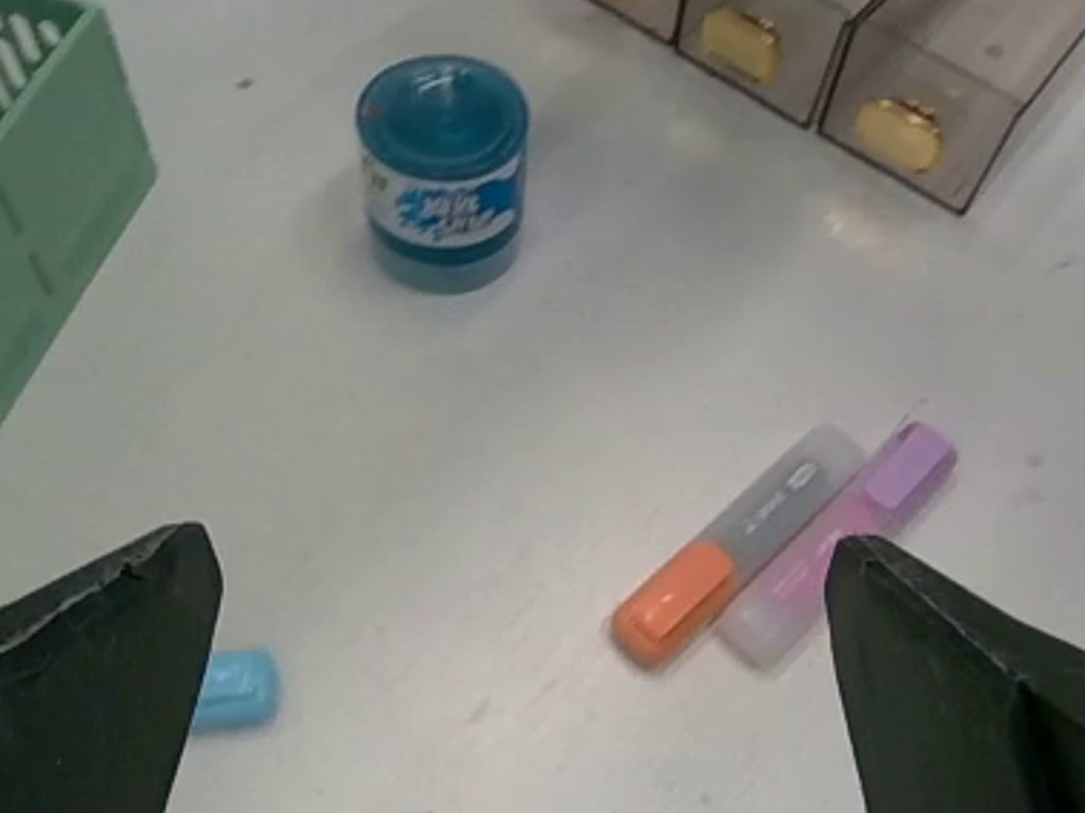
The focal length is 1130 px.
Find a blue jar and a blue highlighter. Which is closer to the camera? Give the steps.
Blue jar: pixel (442, 121), depth ≈ 41.4 cm
Blue highlighter: pixel (239, 694), depth ≈ 35.4 cm
Compare the depths: 35.4 < 41.4
Closer: blue highlighter
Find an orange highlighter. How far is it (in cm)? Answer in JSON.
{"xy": [697, 585], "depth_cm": 38.2}
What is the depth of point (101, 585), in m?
0.12
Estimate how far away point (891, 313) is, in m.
0.47
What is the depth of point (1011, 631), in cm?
10.5
